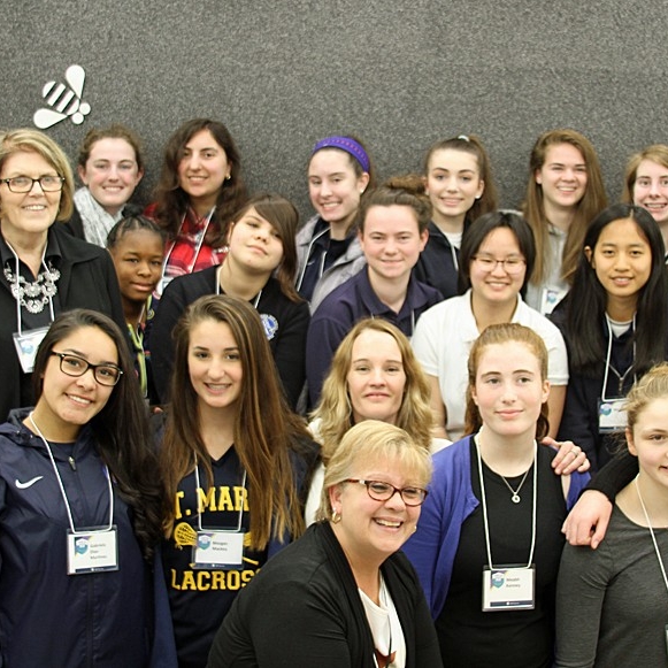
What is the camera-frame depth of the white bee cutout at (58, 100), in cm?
406.2
